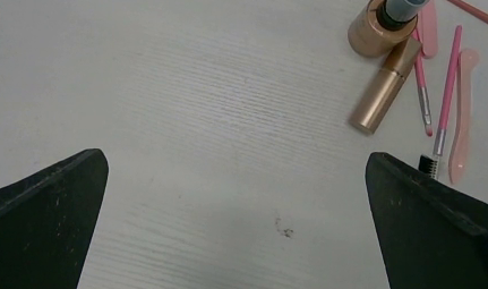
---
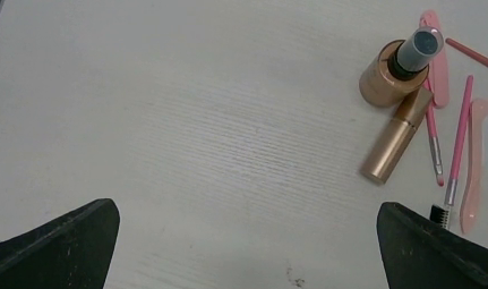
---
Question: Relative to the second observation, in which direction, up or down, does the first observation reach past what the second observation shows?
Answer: Down.

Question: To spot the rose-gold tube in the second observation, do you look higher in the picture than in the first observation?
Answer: No.

